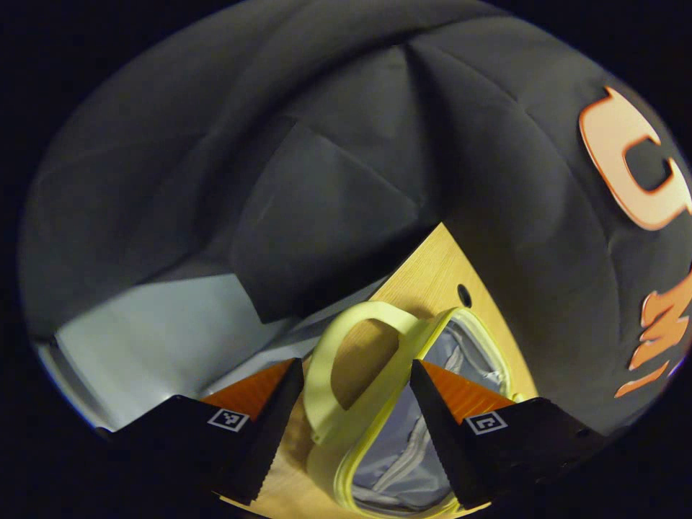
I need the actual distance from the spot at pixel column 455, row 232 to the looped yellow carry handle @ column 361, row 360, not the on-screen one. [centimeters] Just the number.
48.2

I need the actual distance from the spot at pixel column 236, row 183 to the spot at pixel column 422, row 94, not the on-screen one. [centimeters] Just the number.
49.1

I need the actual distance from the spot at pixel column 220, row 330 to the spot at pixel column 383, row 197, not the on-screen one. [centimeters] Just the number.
67.1

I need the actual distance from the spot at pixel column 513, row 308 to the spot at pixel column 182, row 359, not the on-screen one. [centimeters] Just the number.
99.4

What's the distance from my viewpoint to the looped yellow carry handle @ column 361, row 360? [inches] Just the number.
7.2

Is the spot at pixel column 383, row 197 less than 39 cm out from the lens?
No

